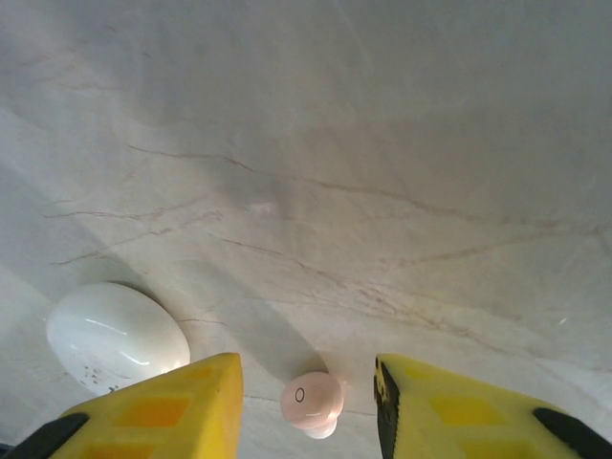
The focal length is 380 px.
For my lab report, what is the width of the tiny white earbud at [313, 397]?
About 1.9 centimeters.
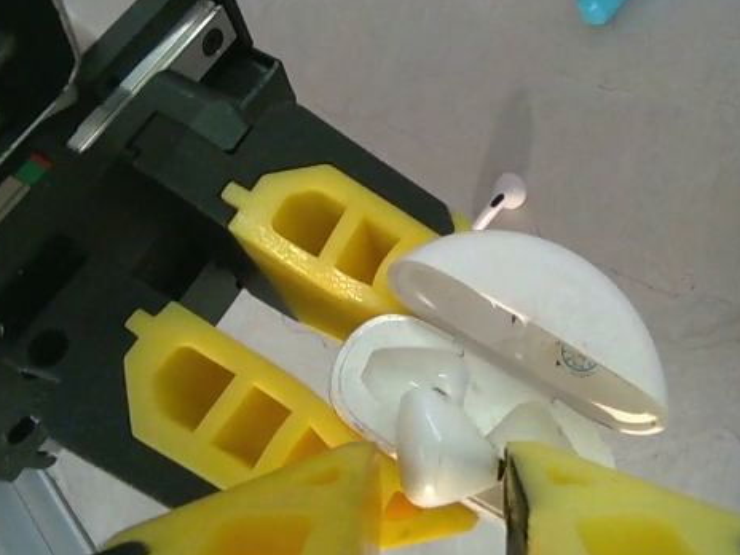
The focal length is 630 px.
For my lab report, what is the width of the earbud at [447, 461]?
About 1.3 centimeters.
